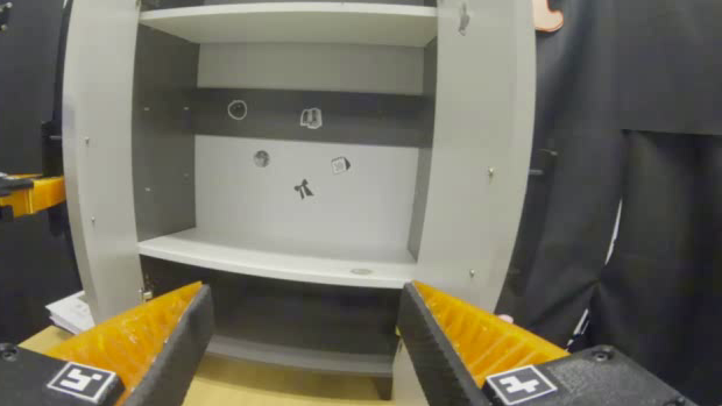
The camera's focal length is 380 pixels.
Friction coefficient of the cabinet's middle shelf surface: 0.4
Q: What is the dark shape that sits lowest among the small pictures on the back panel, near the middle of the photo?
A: A bow-shaped sticker
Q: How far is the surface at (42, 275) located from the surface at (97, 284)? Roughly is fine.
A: Best guess: 769mm.
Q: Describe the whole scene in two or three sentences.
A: An open cabinet with pale doors and shelves stands in front of dark curtains, with a few small stickers on its back panel. The shelves look mostly empty. Two black and orange gripper fingers reach in from the bottom of the view.
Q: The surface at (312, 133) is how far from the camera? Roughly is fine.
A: 805mm or so.
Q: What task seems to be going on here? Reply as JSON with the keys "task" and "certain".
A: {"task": "a gripper facing an open cabinet, perhaps to put something in or work its doors", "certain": false}
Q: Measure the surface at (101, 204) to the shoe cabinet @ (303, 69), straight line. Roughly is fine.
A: I'd say 531mm.
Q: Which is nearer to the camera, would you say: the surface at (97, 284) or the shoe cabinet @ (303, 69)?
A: That's the surface at (97, 284).
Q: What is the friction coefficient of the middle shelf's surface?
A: 0.4
